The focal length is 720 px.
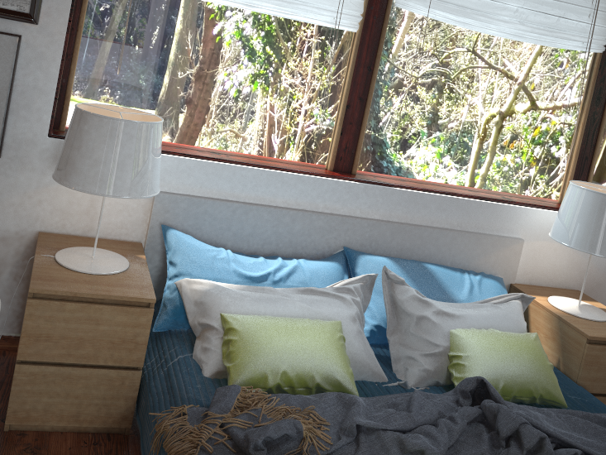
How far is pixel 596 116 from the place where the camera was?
3.86 m

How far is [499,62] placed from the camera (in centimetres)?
360

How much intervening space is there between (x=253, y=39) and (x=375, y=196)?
3.09 ft

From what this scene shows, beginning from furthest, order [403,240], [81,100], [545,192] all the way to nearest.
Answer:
[545,192] → [403,240] → [81,100]

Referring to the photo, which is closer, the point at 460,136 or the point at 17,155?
the point at 17,155

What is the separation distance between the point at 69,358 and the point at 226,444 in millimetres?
704

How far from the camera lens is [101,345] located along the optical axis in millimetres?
2599

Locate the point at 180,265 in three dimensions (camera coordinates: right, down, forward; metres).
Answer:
(-0.49, 0.15, 2.97)

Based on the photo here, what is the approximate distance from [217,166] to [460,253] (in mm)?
1299

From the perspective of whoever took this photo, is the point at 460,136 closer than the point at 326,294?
No

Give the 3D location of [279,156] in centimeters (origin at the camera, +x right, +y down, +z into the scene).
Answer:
(-11, -33, 340)

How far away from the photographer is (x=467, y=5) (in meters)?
3.40

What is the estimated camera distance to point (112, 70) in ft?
10.0

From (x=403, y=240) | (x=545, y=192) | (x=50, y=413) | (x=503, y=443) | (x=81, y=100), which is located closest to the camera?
(x=503, y=443)

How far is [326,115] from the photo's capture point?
341cm

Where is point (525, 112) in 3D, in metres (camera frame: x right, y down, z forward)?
(1.16, -0.60, 3.73)

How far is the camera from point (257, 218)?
10.7ft

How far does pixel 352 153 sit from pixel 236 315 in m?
1.14

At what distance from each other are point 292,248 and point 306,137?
0.52 metres

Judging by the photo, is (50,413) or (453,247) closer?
(50,413)

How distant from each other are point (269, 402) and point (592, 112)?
8.10 ft

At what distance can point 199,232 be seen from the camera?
3.21 meters

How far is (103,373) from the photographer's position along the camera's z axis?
2635 millimetres
